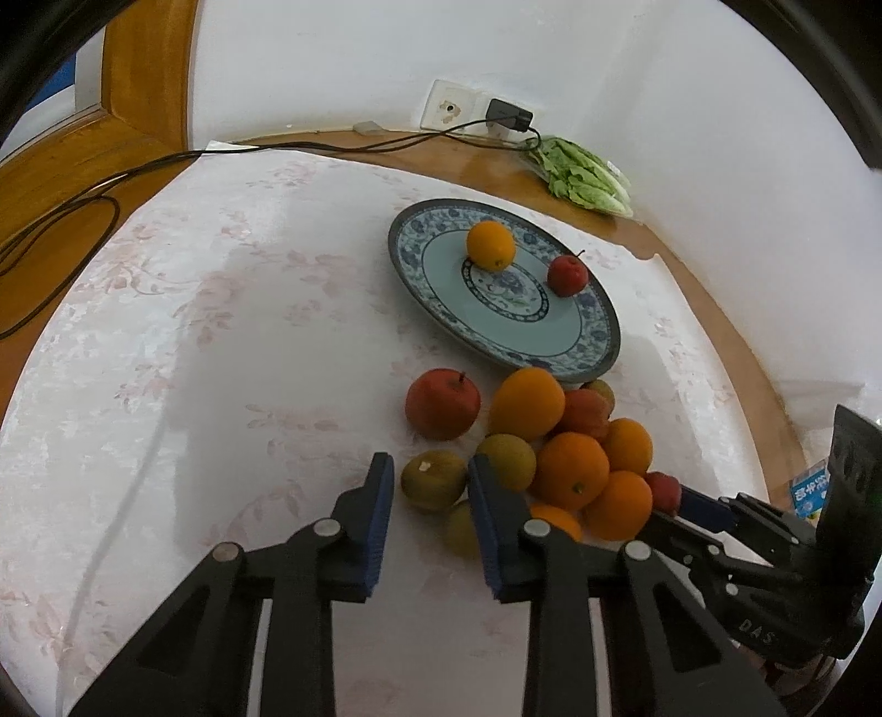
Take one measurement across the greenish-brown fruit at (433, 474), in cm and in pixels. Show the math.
Actual size ≈ 2.4 cm
Opposite edges: (433, 449), (433, 513)
Apparent size = 513 − 449 = 64 px
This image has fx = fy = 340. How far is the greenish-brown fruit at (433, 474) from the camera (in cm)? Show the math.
Depth = focal length × actual size ÷ apparent size = 340 × 2.4 ÷ 64 = 12.8 cm
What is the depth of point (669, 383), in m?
0.238
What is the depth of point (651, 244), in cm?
48.1
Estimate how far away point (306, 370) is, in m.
0.149
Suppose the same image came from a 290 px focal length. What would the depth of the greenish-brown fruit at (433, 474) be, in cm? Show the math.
Depth = focal length × actual size ÷ apparent size = 290 × 2.4 ÷ 64 = 10.9 cm
